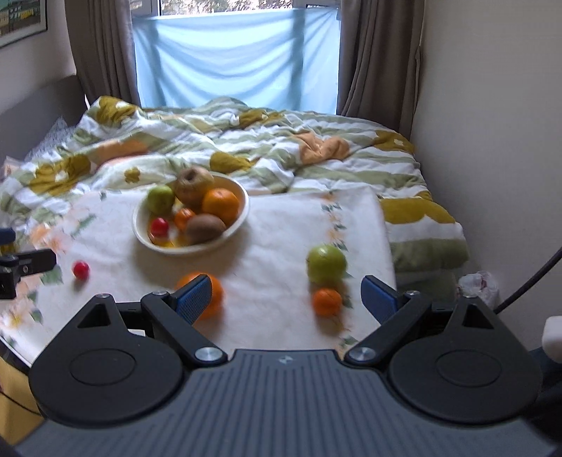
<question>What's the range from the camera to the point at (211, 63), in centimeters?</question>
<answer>135.9 cm</answer>
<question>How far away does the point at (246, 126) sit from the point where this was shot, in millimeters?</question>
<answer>1171 mm</answer>
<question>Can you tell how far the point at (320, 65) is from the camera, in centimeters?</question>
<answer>135.6 cm</answer>
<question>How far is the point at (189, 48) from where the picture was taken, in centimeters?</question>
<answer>129.1 cm</answer>
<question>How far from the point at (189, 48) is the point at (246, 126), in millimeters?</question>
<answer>740 mm</answer>
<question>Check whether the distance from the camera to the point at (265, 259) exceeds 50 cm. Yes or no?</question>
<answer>No</answer>
